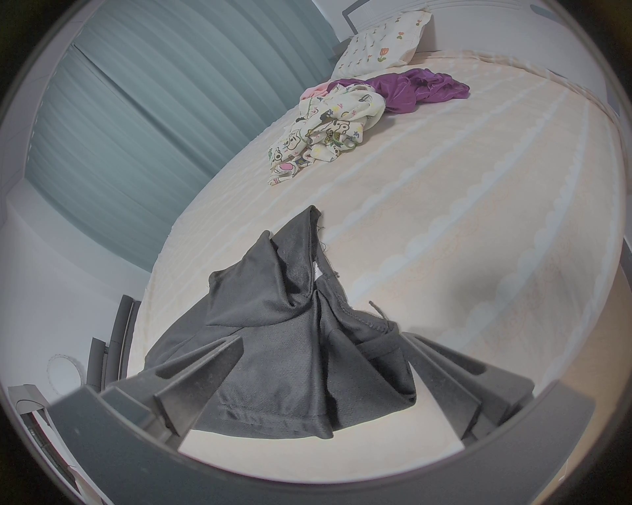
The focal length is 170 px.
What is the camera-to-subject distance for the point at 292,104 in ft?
3.755

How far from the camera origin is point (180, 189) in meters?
1.316

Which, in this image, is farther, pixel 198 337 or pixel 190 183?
pixel 190 183

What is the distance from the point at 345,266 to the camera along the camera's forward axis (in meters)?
0.166

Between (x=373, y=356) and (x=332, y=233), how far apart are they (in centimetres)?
13.3

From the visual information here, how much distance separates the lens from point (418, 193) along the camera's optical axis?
0.159 metres

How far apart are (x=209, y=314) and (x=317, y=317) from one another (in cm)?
18.9

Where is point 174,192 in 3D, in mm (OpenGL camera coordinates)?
(-1373, 585, -1311)

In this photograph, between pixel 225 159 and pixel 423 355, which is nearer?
pixel 423 355

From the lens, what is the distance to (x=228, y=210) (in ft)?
1.465

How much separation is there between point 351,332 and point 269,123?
1.642 meters

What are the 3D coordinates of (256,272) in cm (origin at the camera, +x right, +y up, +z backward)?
(-7.6, -2.5, -21.3)

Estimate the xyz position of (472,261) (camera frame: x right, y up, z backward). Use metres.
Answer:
(0.122, -0.007, -0.103)

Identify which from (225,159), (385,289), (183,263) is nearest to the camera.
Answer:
(385,289)

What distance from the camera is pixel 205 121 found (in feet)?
3.340

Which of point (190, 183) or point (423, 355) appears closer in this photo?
point (423, 355)

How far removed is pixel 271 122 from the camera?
1.209 m

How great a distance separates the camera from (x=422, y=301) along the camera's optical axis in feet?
0.372

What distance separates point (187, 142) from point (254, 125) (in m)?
0.603

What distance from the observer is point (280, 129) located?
2.217ft

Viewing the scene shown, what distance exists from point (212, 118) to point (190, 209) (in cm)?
79.3

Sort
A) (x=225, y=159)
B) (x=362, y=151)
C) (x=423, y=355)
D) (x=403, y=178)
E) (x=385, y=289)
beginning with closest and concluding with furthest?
(x=423, y=355) < (x=385, y=289) < (x=403, y=178) < (x=362, y=151) < (x=225, y=159)

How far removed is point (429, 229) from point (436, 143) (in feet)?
0.480
